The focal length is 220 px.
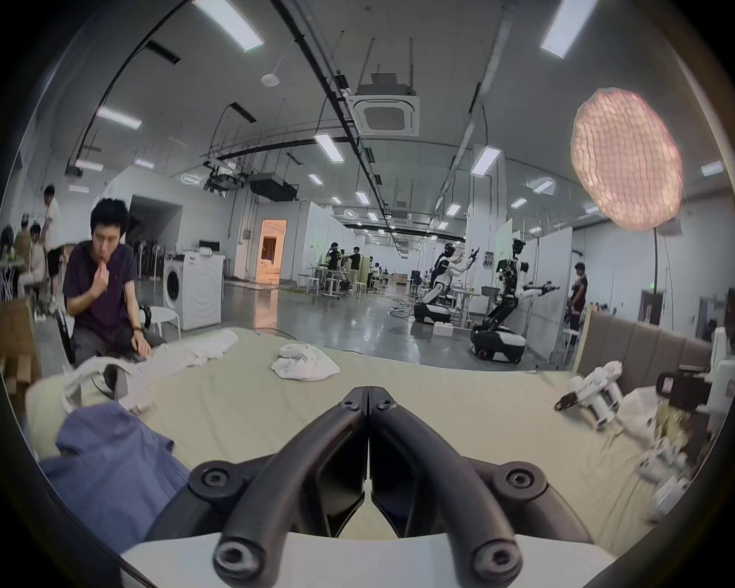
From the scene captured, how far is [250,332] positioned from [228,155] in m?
6.115

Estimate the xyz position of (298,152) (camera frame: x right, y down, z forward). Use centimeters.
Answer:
(-220.4, -451.1, 582.4)

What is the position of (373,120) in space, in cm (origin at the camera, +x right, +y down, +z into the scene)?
(9.1, -272.6, 274.8)

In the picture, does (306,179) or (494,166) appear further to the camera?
(306,179)

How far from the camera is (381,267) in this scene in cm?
716.6

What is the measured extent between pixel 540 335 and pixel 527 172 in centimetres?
562.5

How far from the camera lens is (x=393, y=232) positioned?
7.075 meters

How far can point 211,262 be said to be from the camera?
2.054 metres

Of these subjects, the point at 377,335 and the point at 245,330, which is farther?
the point at 377,335

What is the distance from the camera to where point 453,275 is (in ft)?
12.876

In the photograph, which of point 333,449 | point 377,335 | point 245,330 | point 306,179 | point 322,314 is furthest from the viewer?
point 306,179

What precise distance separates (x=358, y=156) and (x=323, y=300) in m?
3.579

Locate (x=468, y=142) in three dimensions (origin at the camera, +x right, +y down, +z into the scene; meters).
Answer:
(2.790, -4.178, 4.676)

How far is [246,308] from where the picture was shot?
352.2 centimetres

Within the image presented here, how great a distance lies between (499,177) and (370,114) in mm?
4531

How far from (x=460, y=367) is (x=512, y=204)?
6.266 metres

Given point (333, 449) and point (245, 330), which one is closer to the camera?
point (333, 449)

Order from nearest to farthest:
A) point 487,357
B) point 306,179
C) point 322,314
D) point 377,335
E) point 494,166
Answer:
point 487,357, point 377,335, point 322,314, point 494,166, point 306,179

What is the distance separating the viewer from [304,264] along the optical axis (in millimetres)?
6636

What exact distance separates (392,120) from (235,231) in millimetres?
6026

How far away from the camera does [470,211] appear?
5531mm

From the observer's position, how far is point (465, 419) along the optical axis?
531mm

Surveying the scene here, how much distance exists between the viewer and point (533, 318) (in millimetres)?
2773
